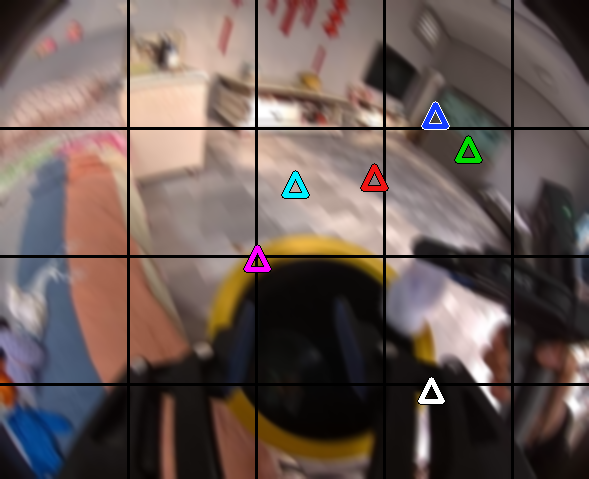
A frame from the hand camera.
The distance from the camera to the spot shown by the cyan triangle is 1.39 m.
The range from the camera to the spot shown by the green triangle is 3.00 m.
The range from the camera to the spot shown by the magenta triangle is 0.26 m.
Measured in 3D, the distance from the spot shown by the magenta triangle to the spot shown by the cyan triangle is 1.21 m.
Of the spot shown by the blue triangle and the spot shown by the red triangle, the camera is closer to the spot shown by the red triangle.
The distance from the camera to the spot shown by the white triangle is 0.06 m.
